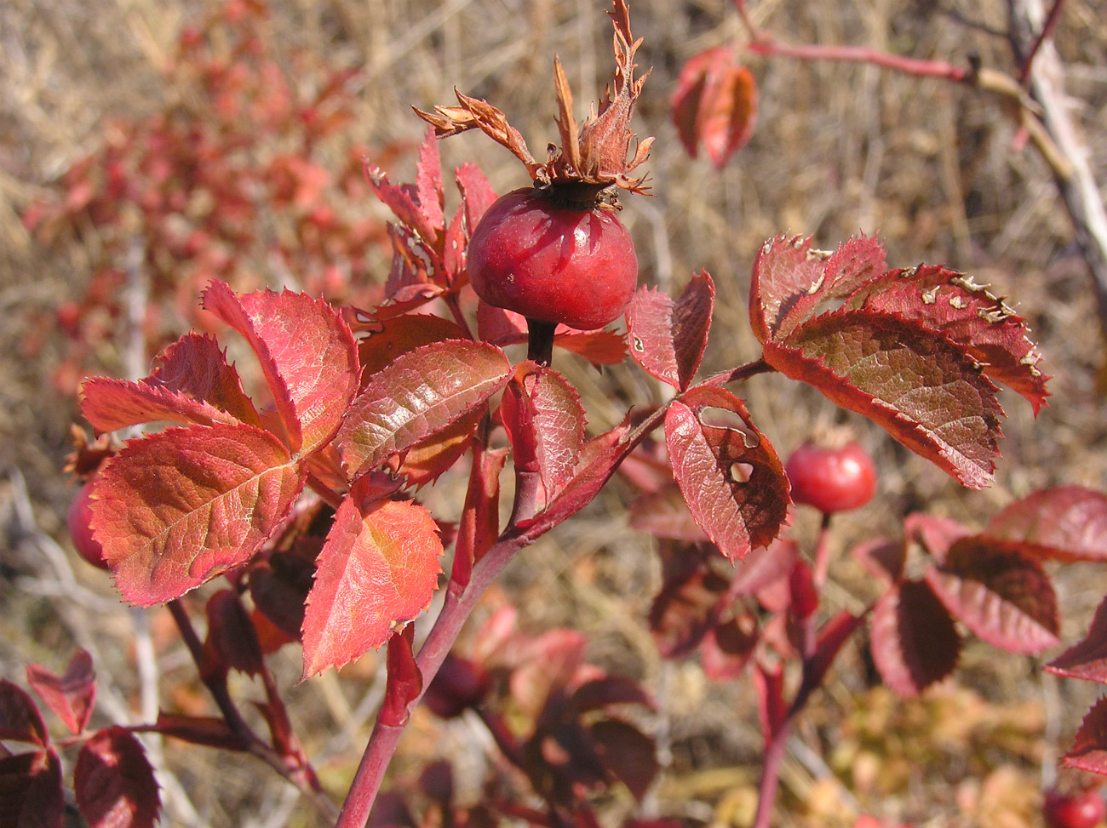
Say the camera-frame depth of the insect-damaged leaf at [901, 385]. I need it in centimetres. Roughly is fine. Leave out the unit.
10
